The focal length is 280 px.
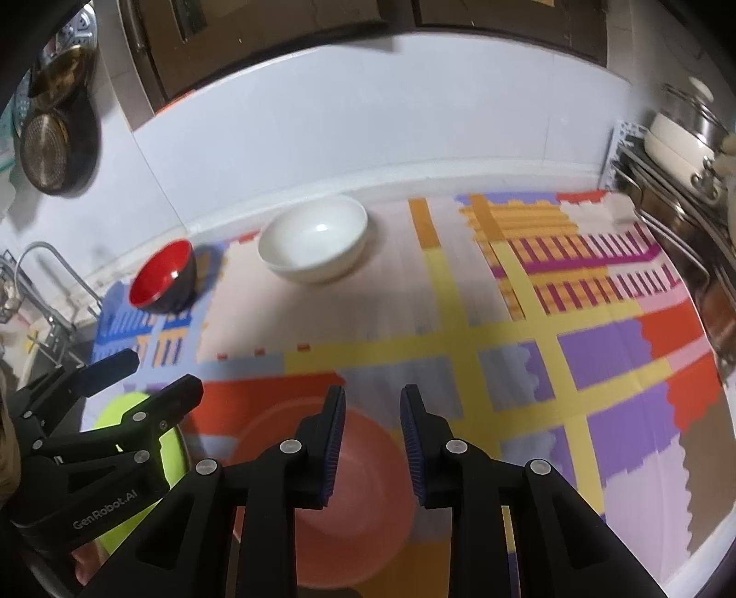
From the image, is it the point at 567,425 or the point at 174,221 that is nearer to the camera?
the point at 567,425

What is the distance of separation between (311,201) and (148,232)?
0.984ft

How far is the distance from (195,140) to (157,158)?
2.70 inches

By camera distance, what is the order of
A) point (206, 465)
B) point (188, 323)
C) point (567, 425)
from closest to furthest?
point (206, 465), point (567, 425), point (188, 323)

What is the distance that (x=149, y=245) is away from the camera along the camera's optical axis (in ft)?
1.196

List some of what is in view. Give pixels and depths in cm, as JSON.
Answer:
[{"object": "mat", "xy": [506, 322], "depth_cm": 24.5}]

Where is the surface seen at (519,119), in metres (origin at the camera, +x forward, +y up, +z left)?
(0.272, 0.263, -0.196)

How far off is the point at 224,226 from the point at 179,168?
115mm

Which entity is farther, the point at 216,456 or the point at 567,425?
the point at 216,456

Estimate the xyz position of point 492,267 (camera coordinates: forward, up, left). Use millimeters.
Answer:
(285, 54, -130)

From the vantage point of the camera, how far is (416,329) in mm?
256

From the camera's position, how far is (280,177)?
32.9 centimetres

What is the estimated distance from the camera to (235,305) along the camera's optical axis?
12.14 inches

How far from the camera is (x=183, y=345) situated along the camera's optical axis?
0.940ft

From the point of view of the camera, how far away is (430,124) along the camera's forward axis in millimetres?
287

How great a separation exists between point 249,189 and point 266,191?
2.6 centimetres

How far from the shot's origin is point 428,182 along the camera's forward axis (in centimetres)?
34.1

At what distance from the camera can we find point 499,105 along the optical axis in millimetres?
258
